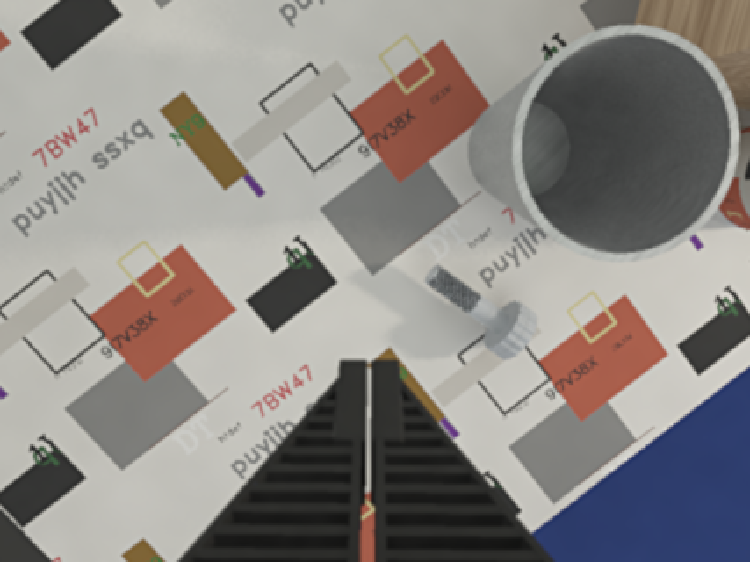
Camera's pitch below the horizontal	77°
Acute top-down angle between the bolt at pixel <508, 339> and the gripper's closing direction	35°
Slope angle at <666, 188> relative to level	84°
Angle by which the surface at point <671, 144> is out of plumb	6°
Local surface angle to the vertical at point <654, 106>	6°
